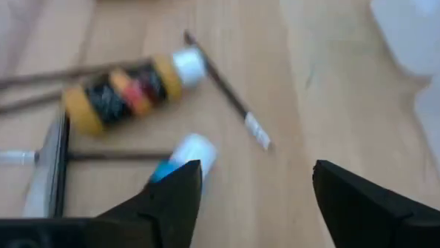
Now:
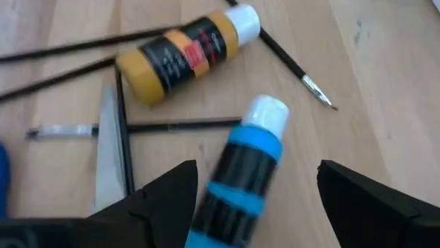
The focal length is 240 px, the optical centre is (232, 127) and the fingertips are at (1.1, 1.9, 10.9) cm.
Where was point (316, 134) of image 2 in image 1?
[250, 171]
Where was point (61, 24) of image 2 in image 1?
[31, 57]
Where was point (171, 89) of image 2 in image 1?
[112, 125]
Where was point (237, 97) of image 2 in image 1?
[179, 133]
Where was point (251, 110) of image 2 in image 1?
[179, 148]
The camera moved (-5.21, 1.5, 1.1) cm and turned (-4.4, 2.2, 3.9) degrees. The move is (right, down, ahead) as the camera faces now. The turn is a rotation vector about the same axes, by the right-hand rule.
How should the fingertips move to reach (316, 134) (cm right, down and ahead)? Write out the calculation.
Same point in image 1: (250, 171)
Lens distortion: small
Without the rotation = (250, 171) rotated by (4.4, -2.2, -3.9) degrees = (243, 151)
Parallax in x = 243 - 316 = -73 px
Pixels from centre = 243 - 232 = 11 px
Depth = (focal length * move right - pixels from centre * move ahead) / parallax = (240 * (-5.21) - 11 * 1.1) / (-73) = (-1250.4 - 12.1) / (-73) = -1262.5 / (-73) = 17.3 cm
Right of the camera = (x - centre x) * depth / focal length = (316 - 232) * 17.3 / 240 = 6.1 cm
Down from the camera = (y - centre y) * depth / focal length = (134 - 127) * 17.3 / 240 = 0.5 cm
Offset = (right, down, depth) - fingertips = (6.1, 0.5, 17.3) - (1.1, 1.9, 10.9) = (5.0, -1.4, 6.4) cm
Would the fingertips close on that exact spot? no
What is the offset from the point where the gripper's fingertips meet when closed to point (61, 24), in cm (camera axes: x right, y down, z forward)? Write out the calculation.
Same point in image 1: (31, 57)
Lens distortion: small
Without the rotation = (31, 57) rotated by (4.4, -2.2, -3.9) degrees = (4, 49)
Parallax in x = 4 - 61 = -57 px
Pixels from centre = 4 - 232 = -228 px
Depth = (focal length * move right - pixels from centre * move ahead) / parallax = (240 * (-5.21) - (-228) * 1.1) / (-57) = (-1250.4 - (-250.8)) / (-57) = -999.6 / (-57) = 17.5 cm
Right of the camera: about -12.7 cm
Down from the camera: about -7.6 cm
Offset = (right, down, depth) - fingertips = (-12.7, -7.6, 17.5) - (1.1, 1.9, 10.9) = (-13.8, -9.5, 6.6) cm
Would the fingertips close on that exact spot? no
